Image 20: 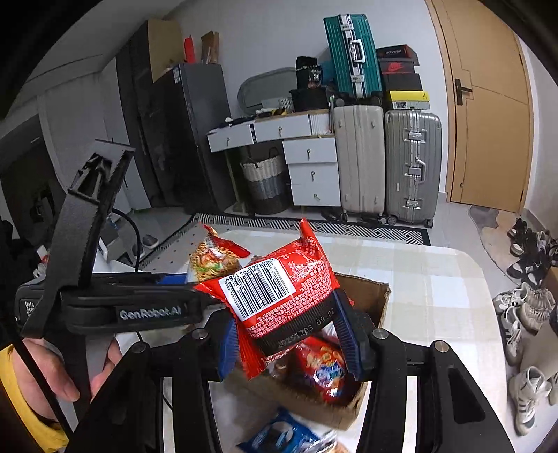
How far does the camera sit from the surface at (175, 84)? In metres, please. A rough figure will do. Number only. 1.2
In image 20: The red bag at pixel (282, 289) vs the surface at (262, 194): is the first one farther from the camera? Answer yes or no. no
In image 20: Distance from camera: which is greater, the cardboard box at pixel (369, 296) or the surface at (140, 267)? surface at (140, 267)
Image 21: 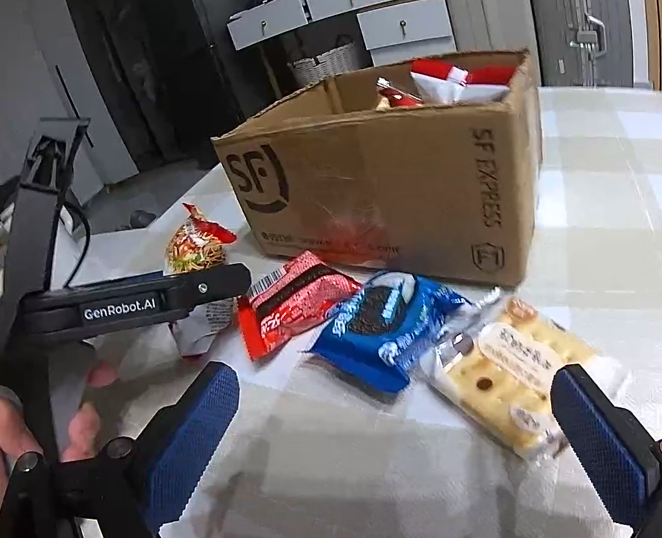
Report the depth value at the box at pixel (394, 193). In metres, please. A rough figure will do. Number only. 0.2
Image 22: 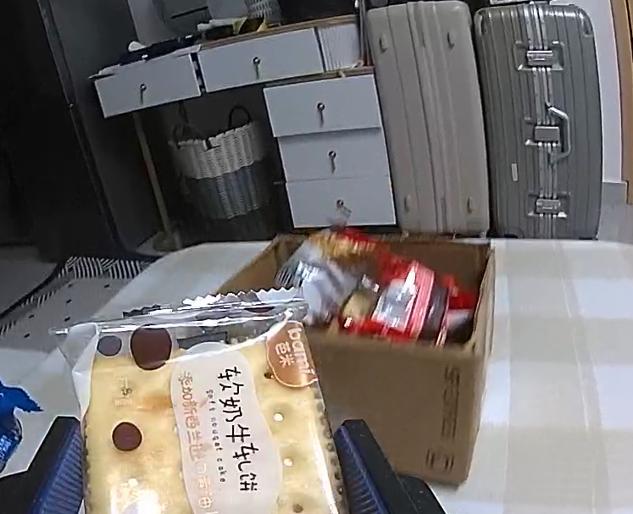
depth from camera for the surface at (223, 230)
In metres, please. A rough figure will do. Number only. 1.8
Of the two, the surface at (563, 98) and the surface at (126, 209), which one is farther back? surface at (126, 209)
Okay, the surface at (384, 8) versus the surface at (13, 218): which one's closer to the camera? surface at (384, 8)
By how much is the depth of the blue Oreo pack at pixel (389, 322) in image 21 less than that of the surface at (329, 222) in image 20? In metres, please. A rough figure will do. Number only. 1.3
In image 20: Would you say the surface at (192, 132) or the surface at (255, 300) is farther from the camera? surface at (192, 132)
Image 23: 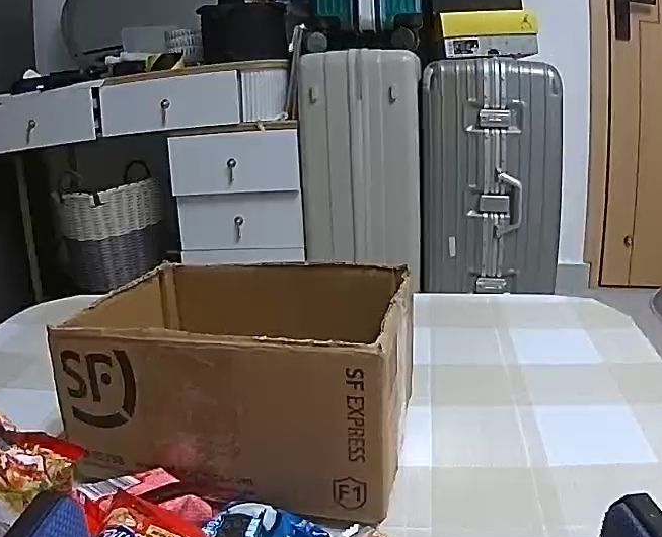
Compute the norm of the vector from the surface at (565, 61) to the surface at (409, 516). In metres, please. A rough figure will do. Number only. 1.8
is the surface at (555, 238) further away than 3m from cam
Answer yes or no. no
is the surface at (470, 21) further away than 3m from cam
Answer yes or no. no
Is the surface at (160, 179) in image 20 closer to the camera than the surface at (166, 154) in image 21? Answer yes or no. yes
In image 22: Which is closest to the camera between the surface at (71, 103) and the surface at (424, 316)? surface at (424, 316)
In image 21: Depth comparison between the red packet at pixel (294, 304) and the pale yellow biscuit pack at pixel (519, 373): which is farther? red packet
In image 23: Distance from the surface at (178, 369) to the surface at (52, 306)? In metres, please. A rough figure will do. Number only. 0.5
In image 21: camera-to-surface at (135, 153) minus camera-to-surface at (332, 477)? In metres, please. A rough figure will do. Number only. 2.4
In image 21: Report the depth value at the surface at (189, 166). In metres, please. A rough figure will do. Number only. 2.3
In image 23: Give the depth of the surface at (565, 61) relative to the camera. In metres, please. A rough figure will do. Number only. 1.8
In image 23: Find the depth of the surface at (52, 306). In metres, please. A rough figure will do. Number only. 0.7
